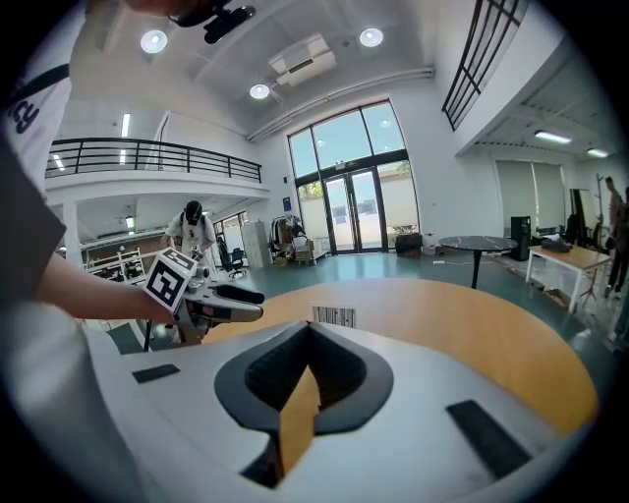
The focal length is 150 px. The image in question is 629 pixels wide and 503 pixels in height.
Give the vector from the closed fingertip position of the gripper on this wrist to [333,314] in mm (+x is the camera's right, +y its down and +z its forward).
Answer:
(48, 59, 143)

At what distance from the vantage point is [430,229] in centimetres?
292.7

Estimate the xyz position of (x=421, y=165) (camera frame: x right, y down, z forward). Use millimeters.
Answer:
(2565, -2001, 2700)

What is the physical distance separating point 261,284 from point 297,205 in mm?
2632

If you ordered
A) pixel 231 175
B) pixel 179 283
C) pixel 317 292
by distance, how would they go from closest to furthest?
pixel 179 283 < pixel 317 292 < pixel 231 175

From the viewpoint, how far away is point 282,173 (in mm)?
4403

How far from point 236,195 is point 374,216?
12.593 ft

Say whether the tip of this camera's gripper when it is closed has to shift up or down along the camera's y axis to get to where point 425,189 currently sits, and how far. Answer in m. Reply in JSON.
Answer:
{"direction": "up", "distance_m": 1.501}

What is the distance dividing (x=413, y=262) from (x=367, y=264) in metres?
0.959

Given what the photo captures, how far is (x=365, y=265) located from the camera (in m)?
3.065

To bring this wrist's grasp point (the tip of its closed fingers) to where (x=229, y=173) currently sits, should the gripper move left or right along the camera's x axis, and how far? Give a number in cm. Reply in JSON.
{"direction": "left", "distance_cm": 231.5}

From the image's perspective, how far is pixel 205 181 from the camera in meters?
2.862

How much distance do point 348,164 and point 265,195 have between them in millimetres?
2786

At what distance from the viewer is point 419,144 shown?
8.471ft

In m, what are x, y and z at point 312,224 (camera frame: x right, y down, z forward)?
(0.040, -0.845, 4.584)

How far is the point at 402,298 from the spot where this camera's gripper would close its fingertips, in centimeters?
45.2

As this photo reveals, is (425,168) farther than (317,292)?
Yes

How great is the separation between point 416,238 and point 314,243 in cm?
244.6

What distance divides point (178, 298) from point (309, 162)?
15.975 ft

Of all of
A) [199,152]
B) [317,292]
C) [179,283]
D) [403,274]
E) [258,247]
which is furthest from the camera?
[258,247]

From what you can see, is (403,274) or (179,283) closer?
(179,283)

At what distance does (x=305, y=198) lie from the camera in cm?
450.5

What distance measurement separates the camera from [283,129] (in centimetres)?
397.7

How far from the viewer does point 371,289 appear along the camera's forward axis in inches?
21.33

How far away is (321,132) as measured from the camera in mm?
3756

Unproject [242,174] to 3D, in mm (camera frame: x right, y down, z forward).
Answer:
(-2137, -2414, 4103)

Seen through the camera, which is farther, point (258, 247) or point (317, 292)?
point (258, 247)
